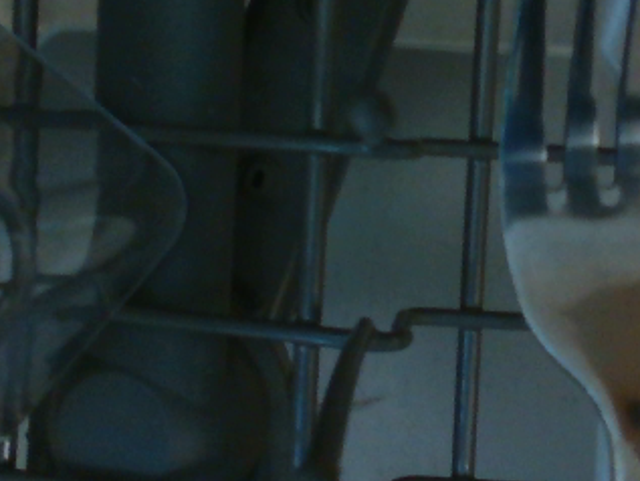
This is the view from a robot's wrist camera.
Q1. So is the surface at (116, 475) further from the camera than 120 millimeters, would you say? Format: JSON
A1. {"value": true}

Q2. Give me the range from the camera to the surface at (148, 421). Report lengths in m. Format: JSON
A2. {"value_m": 0.23}

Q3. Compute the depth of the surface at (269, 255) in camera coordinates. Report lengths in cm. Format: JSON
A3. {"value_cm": 25}

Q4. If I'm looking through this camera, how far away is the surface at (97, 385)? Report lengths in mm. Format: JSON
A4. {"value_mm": 231}

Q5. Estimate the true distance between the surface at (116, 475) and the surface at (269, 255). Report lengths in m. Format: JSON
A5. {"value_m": 0.05}

